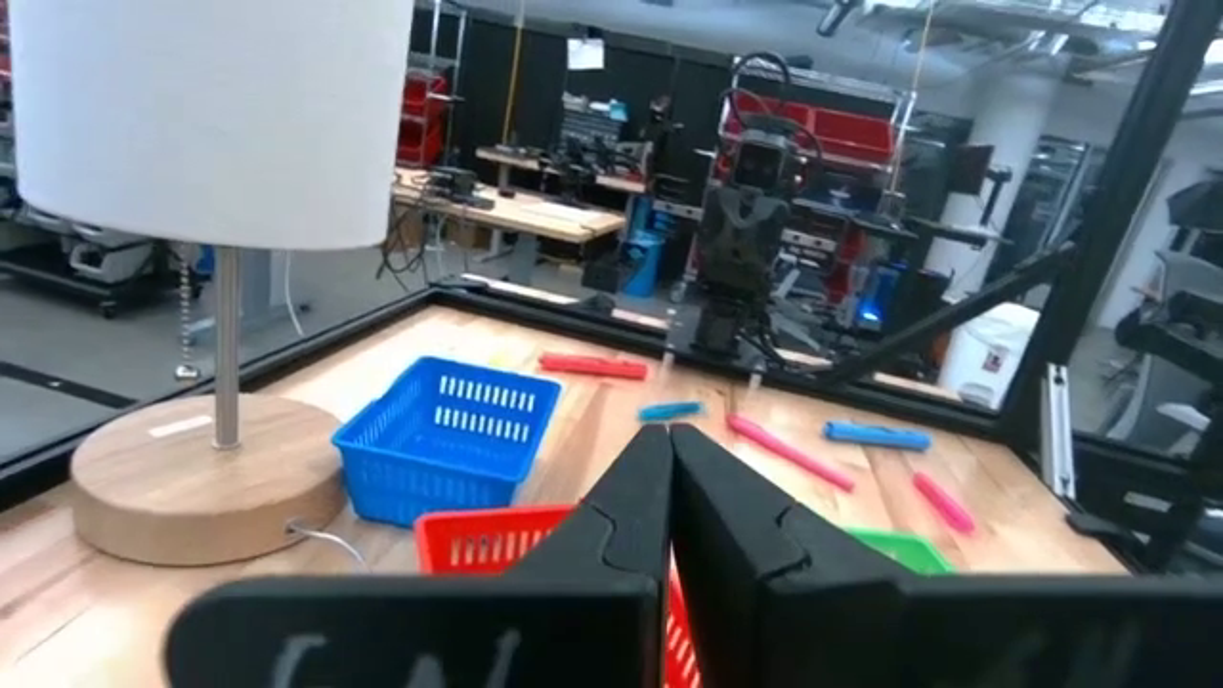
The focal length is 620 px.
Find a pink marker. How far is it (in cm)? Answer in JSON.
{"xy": [952, 513], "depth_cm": 52.6}
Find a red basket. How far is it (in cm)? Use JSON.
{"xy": [472, 541], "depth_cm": 31.1}
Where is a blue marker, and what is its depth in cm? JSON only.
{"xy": [872, 436], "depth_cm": 64.3}
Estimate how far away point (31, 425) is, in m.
1.787
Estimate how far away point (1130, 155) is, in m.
0.623
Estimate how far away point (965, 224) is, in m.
3.922
